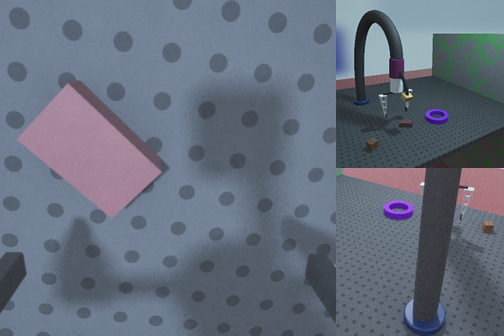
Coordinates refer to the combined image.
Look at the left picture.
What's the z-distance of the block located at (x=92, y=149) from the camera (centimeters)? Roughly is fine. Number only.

13

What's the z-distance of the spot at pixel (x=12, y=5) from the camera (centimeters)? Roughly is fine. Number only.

13

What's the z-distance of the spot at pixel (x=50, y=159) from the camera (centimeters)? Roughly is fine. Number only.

13

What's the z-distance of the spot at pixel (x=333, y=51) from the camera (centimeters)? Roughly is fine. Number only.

15

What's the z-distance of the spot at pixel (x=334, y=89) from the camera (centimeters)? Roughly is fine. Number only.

15

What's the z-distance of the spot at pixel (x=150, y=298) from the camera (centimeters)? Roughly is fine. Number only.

19

